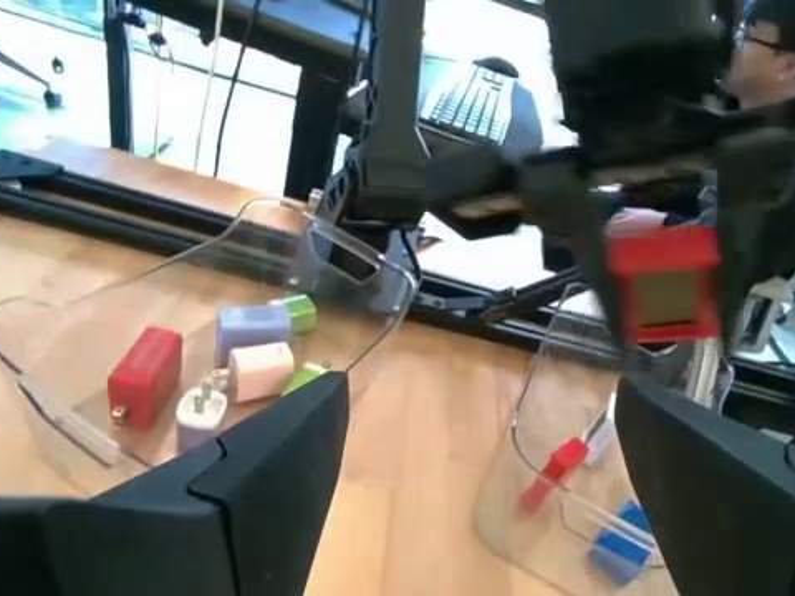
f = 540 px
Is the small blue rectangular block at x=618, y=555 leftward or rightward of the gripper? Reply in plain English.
To reach the small blue rectangular block at x=618, y=555, the hand has to go right.
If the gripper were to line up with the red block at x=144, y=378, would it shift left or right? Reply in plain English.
To center on the red block at x=144, y=378, the arm must translate left.
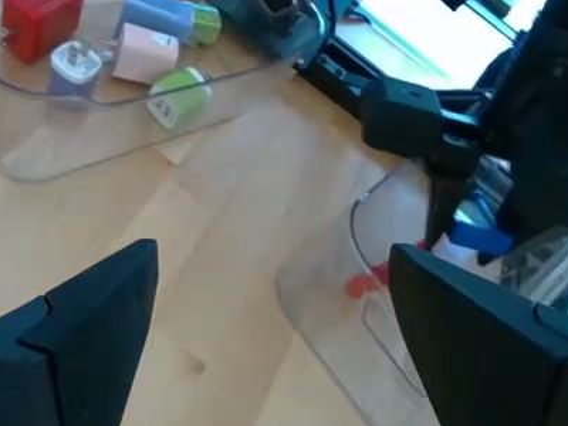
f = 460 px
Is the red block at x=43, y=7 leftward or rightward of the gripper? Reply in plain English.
To reach the red block at x=43, y=7, the hand has to go left.
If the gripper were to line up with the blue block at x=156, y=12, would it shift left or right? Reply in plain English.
To center on the blue block at x=156, y=12, the arm must translate left.
